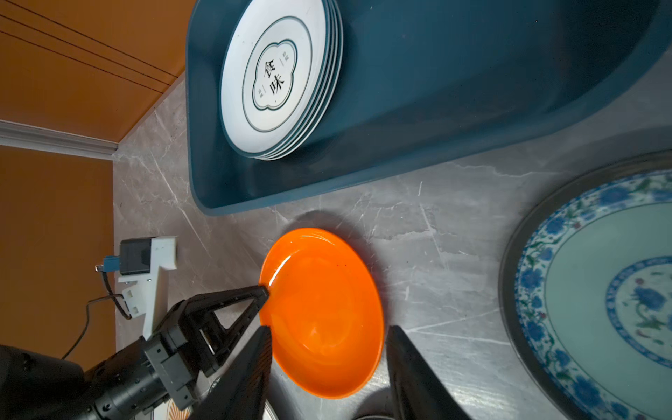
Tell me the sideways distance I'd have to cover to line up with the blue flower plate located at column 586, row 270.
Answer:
Right: 0.157 metres
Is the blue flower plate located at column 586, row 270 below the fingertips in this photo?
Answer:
No
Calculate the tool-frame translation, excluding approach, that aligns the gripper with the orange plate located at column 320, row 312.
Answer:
Left: 0.006 metres, down: 0.116 metres
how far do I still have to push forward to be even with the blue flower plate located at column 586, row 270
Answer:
About 0.047 metres
